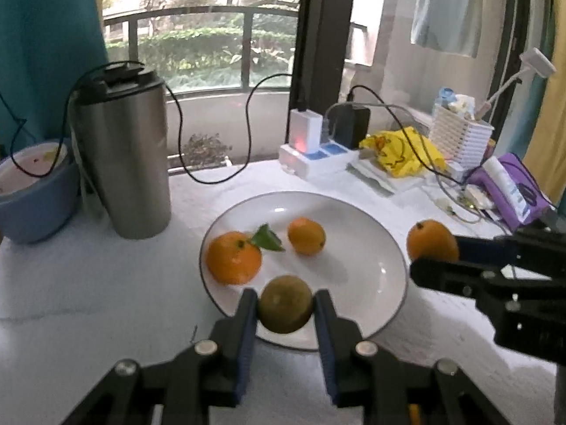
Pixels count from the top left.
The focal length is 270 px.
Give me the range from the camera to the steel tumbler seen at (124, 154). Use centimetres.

Approx. 19.1 centimetres.

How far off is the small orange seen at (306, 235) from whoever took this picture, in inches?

Approx. 9.3 inches.

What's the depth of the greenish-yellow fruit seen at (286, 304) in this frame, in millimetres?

Approx. 109 millimetres.

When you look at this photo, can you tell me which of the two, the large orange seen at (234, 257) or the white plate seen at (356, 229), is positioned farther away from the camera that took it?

The white plate.

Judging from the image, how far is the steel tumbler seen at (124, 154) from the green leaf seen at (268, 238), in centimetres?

Approx. 14.3 centimetres.

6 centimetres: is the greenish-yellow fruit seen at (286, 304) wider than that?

No.

